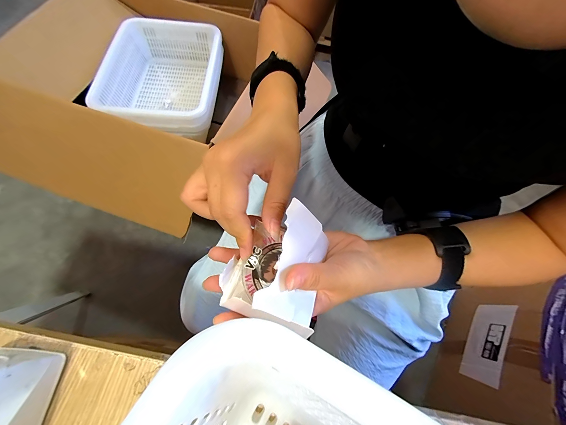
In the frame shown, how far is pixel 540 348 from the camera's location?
52.0 centimetres

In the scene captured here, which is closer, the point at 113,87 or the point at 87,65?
the point at 113,87

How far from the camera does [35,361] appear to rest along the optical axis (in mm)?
167

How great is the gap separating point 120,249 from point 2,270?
16.24 inches

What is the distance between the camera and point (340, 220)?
0.349 m

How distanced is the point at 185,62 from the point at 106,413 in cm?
87.2

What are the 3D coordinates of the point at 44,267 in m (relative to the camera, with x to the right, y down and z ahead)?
(-0.942, 0.215, 0.955)

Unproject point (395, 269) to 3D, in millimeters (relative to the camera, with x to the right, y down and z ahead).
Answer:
(102, 52, 220)

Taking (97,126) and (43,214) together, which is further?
(43,214)

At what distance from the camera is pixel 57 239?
0.984 meters

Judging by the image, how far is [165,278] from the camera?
948 millimetres

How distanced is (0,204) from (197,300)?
1265 millimetres

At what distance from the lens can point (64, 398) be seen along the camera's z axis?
0.178 meters

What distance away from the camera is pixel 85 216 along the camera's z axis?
1016mm

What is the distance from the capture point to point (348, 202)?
33.7 cm

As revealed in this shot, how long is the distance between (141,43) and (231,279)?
843 millimetres

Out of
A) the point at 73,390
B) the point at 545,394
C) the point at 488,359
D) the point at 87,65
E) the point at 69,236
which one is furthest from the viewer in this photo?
the point at 69,236

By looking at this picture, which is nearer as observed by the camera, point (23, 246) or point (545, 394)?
point (545, 394)

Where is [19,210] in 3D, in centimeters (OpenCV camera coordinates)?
(-113.6, -0.8, 104.5)

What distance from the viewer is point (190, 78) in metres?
0.744

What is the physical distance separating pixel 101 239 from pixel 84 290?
196mm

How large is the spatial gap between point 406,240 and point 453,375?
28.68 inches

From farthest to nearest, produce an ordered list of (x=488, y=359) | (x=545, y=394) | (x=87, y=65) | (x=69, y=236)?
1. (x=69, y=236)
2. (x=87, y=65)
3. (x=488, y=359)
4. (x=545, y=394)
